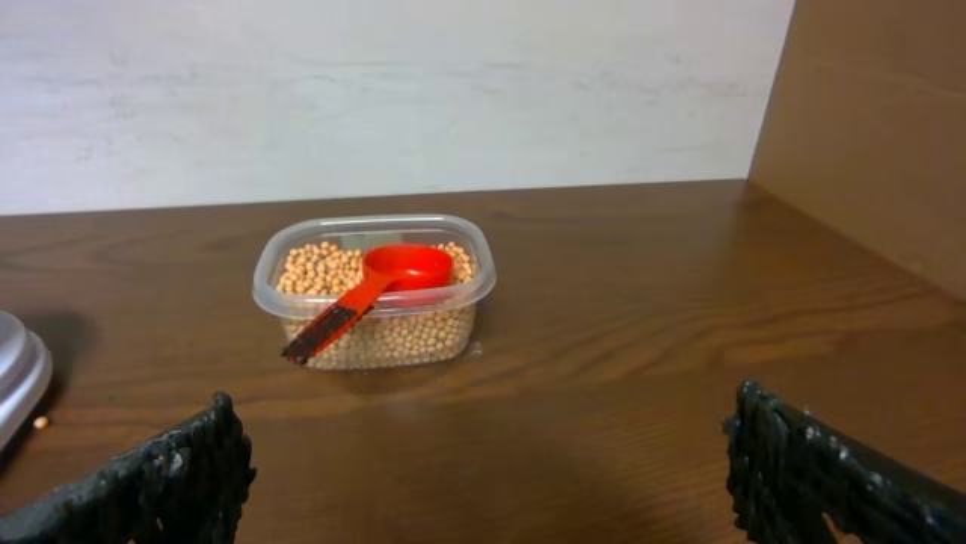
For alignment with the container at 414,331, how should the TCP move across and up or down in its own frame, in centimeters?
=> 4.3 cm to the left, then 10.0 cm down
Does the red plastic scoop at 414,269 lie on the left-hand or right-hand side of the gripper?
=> Left
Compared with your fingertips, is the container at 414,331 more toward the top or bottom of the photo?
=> Top
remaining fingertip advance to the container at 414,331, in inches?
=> Approximately 8.1 in
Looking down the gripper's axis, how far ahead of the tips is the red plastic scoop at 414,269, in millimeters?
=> Approximately 255 mm
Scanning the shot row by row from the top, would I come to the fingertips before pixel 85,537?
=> Yes
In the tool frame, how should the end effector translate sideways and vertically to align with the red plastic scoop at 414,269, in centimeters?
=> 4.9 cm to the left, then 7.8 cm down
